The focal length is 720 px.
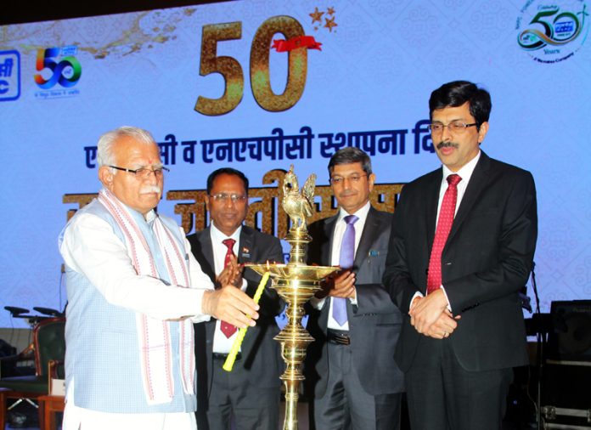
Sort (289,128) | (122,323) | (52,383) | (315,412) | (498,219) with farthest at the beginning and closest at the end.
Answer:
(289,128) > (52,383) > (315,412) > (498,219) > (122,323)

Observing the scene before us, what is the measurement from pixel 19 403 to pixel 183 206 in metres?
2.18

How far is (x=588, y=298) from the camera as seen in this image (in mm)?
5184

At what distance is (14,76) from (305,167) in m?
3.20

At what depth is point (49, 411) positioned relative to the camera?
4258mm

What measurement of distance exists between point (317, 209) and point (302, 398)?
160 cm

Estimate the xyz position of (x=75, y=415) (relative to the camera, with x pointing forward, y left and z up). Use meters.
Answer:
(2.09, 0.64, -0.58)

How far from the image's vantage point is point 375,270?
10.6ft

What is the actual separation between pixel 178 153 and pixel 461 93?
4.27 meters

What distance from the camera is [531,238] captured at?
2.46 meters

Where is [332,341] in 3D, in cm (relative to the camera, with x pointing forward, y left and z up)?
(322, -16, -56)

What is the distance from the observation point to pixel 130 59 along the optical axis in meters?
6.67

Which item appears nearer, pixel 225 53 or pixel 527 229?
pixel 527 229

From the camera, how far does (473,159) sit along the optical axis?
2623mm

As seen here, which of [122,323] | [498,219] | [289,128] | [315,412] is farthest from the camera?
[289,128]

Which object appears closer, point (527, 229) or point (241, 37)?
point (527, 229)

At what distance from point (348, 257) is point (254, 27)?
11.8 ft

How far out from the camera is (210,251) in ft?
11.7

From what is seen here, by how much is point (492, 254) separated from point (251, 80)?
421cm

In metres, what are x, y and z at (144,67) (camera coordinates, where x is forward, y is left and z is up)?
(6.63, 1.38, 1.35)

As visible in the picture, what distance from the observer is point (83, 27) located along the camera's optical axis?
6.86 meters

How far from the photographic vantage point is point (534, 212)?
2.50m

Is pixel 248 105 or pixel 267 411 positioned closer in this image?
pixel 267 411
